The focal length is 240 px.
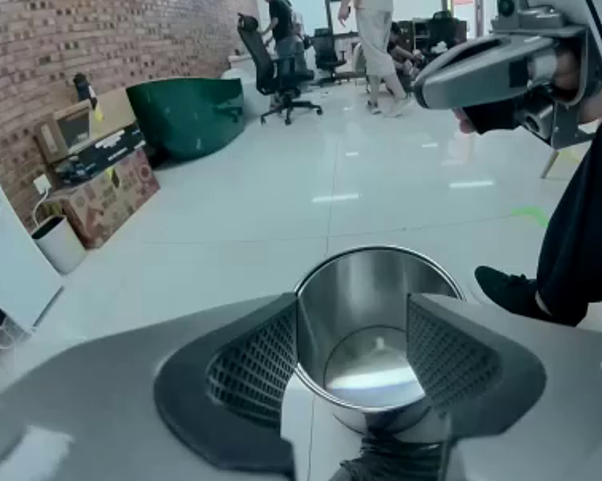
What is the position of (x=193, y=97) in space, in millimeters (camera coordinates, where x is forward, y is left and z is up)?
(1566, 849, 1010)

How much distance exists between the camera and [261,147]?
1.823 metres

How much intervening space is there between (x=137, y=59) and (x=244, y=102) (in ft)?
3.927

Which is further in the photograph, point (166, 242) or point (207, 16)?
point (207, 16)

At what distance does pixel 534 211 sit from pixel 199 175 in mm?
1913

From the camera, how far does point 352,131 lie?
172.4 cm

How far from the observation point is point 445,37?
2404mm

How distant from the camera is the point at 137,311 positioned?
2.684 feet

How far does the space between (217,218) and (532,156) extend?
176.3 centimetres

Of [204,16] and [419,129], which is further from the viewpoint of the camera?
[204,16]

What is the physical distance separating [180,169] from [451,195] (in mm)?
1887

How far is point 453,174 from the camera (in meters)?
0.998

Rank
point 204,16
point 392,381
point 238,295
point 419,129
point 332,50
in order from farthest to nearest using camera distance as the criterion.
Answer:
point 332,50 > point 204,16 > point 419,129 > point 238,295 > point 392,381

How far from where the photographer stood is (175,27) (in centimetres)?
188.0

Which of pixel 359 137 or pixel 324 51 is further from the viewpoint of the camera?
pixel 324 51

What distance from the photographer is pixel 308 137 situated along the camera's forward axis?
5.899 feet

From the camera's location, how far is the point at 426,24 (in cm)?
255.5

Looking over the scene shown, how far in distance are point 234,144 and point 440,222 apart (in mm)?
1841

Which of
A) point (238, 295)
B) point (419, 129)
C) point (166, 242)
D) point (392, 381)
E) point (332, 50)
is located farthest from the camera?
point (332, 50)

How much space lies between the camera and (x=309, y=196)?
113.3cm

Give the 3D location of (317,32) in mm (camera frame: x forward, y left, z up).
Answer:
(3662, -167, 4074)

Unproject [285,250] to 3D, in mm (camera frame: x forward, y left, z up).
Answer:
(898, 55, -38)

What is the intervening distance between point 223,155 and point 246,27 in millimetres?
1355
